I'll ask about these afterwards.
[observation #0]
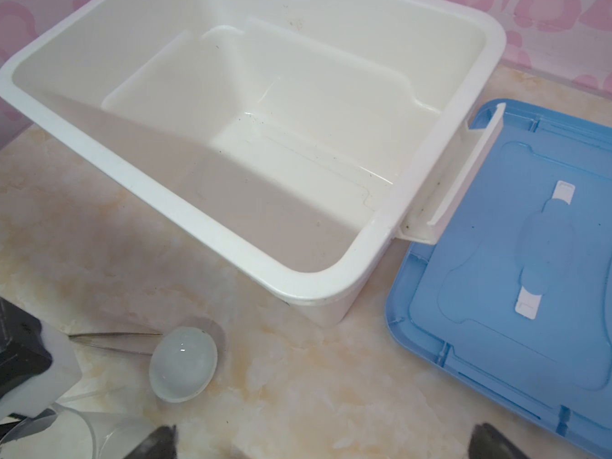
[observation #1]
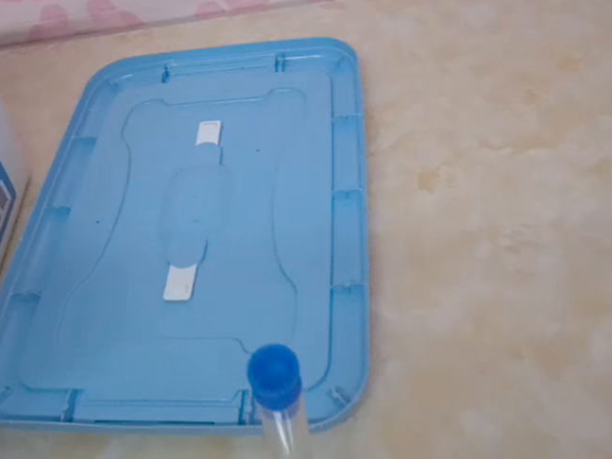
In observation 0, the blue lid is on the right.
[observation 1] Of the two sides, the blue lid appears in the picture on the left.
